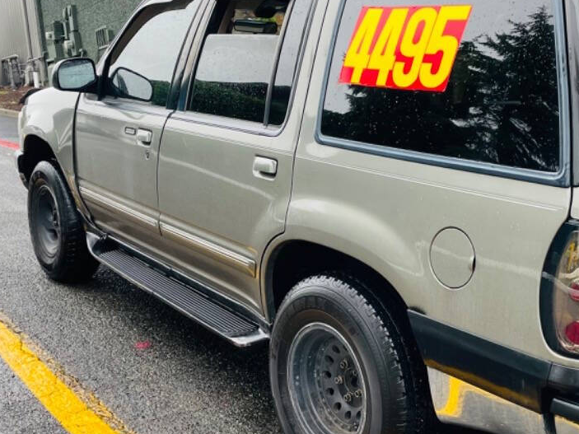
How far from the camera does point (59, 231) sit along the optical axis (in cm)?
529

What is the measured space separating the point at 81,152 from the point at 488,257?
10.3ft

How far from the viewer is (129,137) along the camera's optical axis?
424 centimetres

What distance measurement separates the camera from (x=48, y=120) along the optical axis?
5260mm

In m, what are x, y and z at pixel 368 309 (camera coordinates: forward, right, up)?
(2.69, 0.26, -0.31)

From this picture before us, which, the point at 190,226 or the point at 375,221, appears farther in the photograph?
the point at 190,226

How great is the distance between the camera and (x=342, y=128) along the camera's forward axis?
2.88m

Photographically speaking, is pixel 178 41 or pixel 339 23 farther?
pixel 178 41

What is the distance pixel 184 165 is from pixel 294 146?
32.6 inches

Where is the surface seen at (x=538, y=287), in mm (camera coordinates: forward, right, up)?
(2157, 683, -192)

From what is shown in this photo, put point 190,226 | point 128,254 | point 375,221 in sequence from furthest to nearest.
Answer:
point 128,254 → point 190,226 → point 375,221

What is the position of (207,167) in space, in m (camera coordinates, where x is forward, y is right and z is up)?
(3.55, -0.35, 0.21)

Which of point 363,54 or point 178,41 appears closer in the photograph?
point 363,54

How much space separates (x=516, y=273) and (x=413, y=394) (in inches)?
25.3

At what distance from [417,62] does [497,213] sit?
63 cm

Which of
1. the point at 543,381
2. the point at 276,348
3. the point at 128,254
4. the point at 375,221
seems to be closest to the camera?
the point at 543,381

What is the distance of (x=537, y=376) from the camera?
7.17 feet

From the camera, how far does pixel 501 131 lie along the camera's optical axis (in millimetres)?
2333

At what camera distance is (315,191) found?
2.94 m

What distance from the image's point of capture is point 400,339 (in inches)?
105

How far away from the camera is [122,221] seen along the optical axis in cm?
450

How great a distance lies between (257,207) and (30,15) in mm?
24786

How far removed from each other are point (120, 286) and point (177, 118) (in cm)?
200
